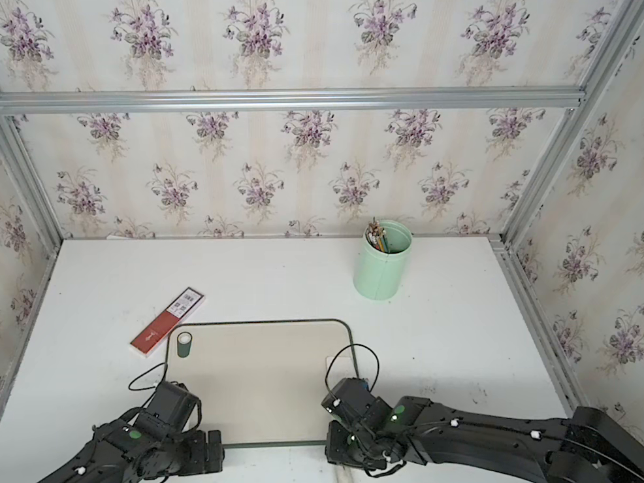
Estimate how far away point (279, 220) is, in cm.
124.2
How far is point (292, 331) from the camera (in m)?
1.042
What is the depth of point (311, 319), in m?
1.048
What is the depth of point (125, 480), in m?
0.574
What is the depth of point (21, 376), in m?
0.989
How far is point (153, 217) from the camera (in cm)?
122.5
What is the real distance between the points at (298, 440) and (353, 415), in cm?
22.0
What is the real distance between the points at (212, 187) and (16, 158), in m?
0.432
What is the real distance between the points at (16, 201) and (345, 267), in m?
0.788
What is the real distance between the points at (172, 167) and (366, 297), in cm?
54.6
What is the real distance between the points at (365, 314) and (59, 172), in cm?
79.2
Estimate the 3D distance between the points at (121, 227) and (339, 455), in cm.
80.6
